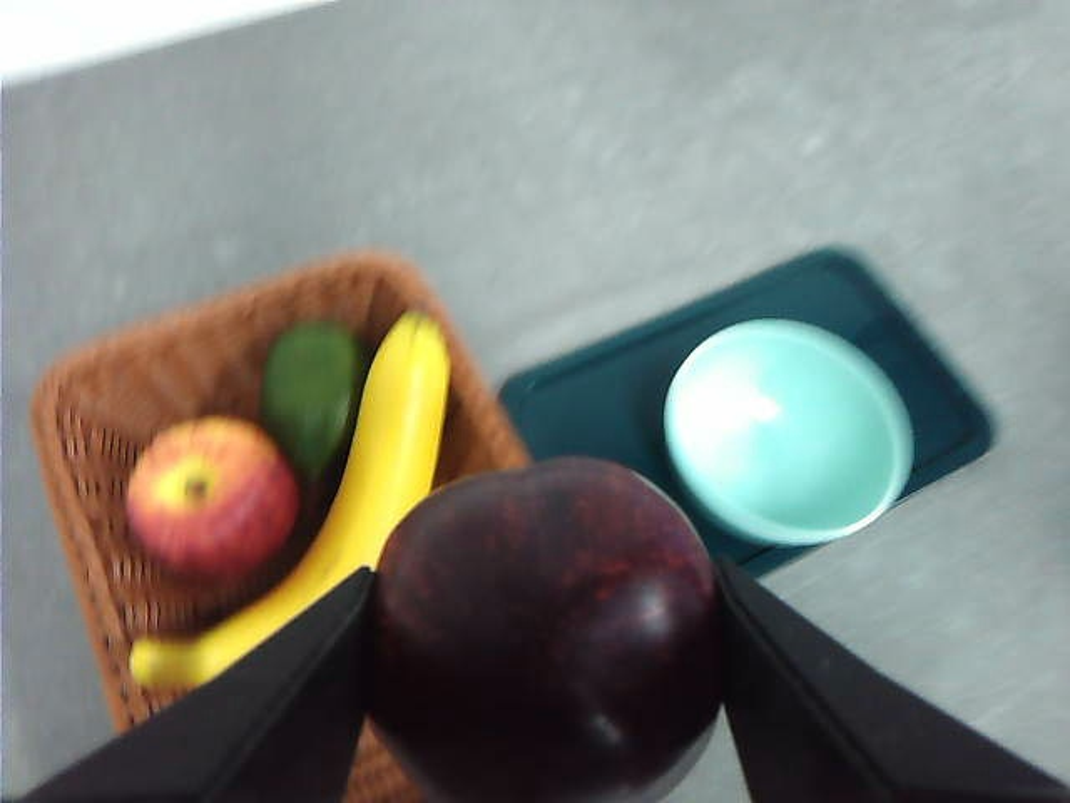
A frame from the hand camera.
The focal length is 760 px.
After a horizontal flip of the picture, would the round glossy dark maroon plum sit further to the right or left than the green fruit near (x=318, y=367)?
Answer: left
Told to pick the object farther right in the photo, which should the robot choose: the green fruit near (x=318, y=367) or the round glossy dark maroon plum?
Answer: the round glossy dark maroon plum
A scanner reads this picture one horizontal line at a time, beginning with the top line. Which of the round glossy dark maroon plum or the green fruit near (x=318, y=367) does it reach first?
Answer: the green fruit
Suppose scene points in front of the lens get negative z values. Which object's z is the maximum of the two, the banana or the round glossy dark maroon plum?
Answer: the round glossy dark maroon plum
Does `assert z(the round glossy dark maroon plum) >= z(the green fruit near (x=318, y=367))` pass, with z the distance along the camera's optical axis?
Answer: no
